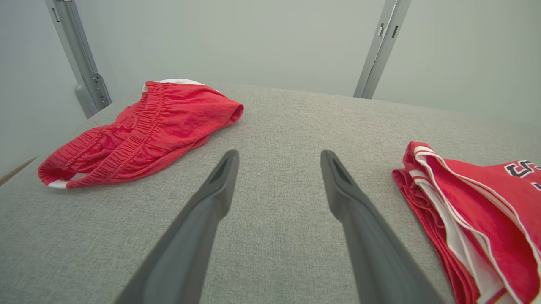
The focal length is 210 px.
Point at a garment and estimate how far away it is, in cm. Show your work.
Position in the image: (164, 126)
Endpoints: (69, 188), (211, 88)
Apparent size = √((211 − 69)² + (188 − 88)²) = 174 px
Physical size ≈ 20.0 cm
Depth = focal length × physical size ÷ apparent size = 210 × 20.0 ÷ 174 = 24.1 cm
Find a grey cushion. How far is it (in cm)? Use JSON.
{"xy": [81, 233], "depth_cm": 17.4}
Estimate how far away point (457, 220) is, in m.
0.179
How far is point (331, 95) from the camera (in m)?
0.466
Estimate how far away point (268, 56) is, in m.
0.707
